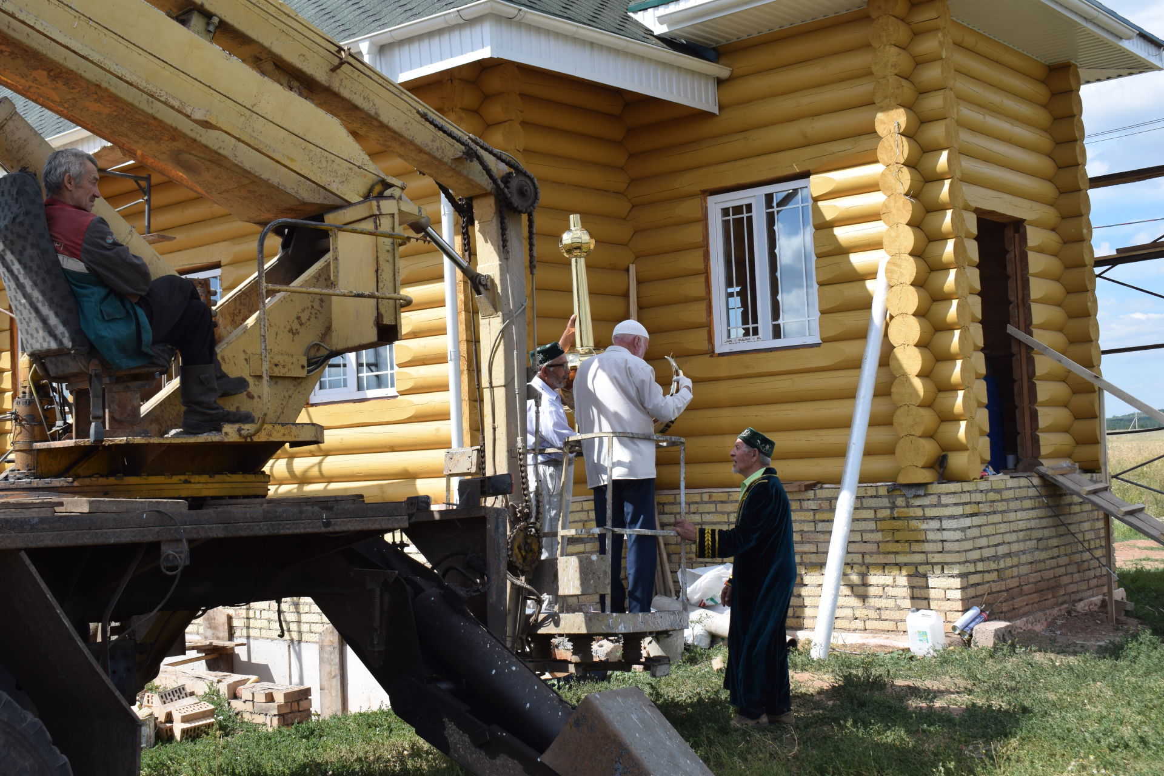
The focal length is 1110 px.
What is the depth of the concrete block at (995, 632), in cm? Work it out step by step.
Edge pixels: (972, 634), (1015, 633)
Real size: about 33.4 cm
Size in pixels = sqrt((1015 - 972)^2 + (634 - 633)^2) = 43 px
Depth = focal length * real size / size in pixels = 1110 * 33.4 / 43 = 862.2 cm
